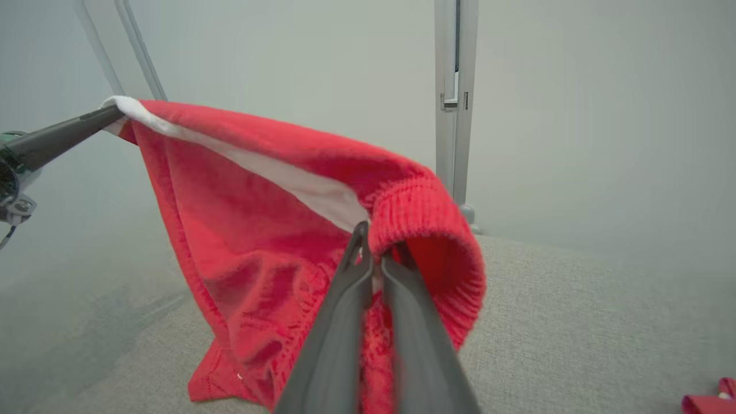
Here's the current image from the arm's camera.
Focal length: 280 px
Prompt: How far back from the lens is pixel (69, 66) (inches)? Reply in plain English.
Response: Pixel (69, 66) is at a depth of 32.2 in.

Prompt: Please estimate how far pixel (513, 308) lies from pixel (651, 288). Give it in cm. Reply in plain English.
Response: The actual distance between pixel (513, 308) and pixel (651, 288) is close to 15.1 cm.

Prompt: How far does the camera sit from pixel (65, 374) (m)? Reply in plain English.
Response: Looking through the camera, pixel (65, 374) is about 0.268 m away.

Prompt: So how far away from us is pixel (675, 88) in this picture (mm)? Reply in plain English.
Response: The range from the camera to pixel (675, 88) is 409 mm.

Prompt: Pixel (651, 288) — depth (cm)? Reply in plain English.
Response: The camera is separated from pixel (651, 288) by 27.6 cm.

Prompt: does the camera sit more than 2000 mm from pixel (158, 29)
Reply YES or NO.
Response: NO.

